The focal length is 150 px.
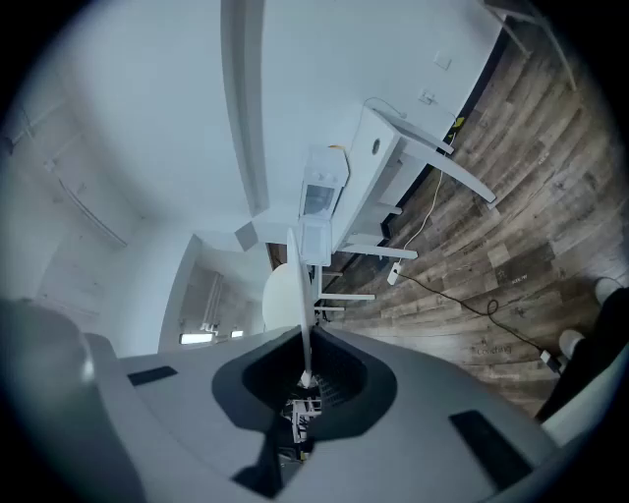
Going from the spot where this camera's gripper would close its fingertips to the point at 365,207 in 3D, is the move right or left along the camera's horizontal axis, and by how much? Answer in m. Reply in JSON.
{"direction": "right", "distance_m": 0.240}

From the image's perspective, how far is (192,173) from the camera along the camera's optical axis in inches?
34.51

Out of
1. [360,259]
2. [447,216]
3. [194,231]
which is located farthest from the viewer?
[360,259]

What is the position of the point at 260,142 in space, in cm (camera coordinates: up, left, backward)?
(76.4, 38.1, -88.4)

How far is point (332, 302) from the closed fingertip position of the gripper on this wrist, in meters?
3.334

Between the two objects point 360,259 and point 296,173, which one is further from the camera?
point 360,259

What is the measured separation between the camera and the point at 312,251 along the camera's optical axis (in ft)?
3.237

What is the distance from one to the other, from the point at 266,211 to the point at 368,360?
153.1cm

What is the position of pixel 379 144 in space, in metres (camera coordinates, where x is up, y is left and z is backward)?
(0.388, -0.238, -0.451)

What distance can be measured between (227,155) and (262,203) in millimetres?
631

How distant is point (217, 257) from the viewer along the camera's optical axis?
232.6 centimetres

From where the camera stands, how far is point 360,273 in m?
2.150

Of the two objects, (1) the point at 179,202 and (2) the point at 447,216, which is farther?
(1) the point at 179,202

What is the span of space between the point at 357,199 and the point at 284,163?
0.722 m

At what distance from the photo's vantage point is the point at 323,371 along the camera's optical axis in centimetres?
8.7

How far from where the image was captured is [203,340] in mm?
2439

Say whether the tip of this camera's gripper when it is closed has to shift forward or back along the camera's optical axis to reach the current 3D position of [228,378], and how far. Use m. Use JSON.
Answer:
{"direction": "back", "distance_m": 0.064}

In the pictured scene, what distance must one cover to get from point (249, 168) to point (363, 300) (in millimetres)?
2036

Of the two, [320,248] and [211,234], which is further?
[211,234]

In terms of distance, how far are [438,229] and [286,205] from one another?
1.354 meters

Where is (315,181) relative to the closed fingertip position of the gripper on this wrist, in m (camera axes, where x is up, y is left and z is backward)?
(0.440, -0.014, -0.676)

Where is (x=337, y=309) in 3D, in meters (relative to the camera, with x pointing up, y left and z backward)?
(-1.097, -0.421, -2.612)

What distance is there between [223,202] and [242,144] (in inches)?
21.67

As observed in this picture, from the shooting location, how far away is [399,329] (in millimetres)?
1184

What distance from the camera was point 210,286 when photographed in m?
3.020

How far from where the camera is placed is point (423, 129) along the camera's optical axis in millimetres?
631

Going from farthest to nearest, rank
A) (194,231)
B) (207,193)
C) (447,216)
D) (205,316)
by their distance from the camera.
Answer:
1. (205,316)
2. (194,231)
3. (207,193)
4. (447,216)
